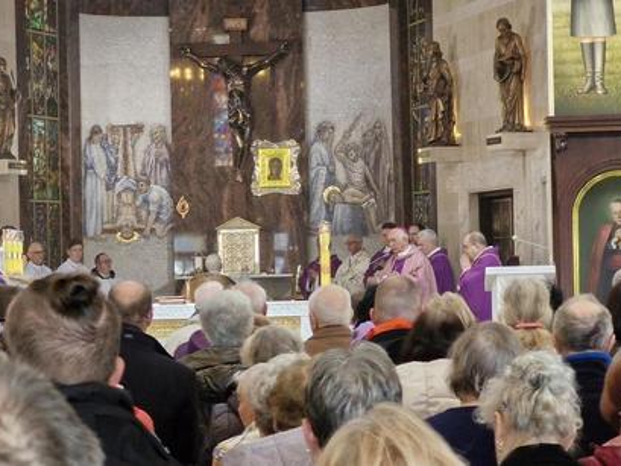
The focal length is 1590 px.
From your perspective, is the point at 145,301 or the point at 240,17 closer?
the point at 145,301

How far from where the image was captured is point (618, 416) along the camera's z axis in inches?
222

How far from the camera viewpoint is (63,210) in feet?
81.3

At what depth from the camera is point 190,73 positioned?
25.8 m

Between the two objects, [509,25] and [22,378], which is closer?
[22,378]

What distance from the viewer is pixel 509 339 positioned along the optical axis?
5.45 meters

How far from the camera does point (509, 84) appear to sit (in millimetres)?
20478

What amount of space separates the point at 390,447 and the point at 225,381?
4.61 metres

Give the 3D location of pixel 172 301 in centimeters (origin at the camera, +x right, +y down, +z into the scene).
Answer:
(-160, 79, 1829)

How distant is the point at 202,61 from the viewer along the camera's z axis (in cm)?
2560

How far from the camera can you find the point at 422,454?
8.57 feet

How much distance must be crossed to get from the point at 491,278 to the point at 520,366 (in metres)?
11.5

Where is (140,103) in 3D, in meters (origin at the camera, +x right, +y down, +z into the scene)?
(-2.77, -2.10, 25.77)

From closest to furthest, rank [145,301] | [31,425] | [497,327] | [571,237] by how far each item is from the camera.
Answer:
[31,425], [497,327], [145,301], [571,237]

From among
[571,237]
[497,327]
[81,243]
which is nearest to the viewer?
[497,327]

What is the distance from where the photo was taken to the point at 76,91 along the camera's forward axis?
25.4m

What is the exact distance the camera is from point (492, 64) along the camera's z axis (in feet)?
71.4

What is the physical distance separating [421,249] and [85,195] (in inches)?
308

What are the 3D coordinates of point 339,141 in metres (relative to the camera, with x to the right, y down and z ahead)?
(0.46, -1.45, 25.21)

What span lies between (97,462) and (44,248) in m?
22.9

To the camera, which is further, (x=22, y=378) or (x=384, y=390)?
(x=384, y=390)

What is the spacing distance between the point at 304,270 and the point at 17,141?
189 inches

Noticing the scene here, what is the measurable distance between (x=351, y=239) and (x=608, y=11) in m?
4.71
